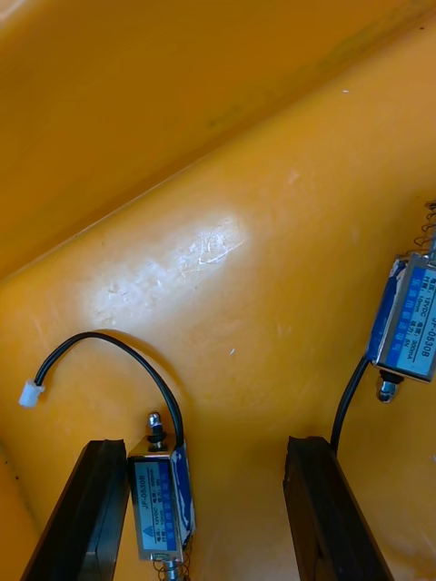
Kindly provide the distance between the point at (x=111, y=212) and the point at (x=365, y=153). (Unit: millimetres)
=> 80 mm
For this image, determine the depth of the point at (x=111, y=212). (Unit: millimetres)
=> 117 mm
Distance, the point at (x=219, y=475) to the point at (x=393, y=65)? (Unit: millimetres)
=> 132 mm
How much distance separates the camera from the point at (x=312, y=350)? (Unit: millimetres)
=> 105 mm
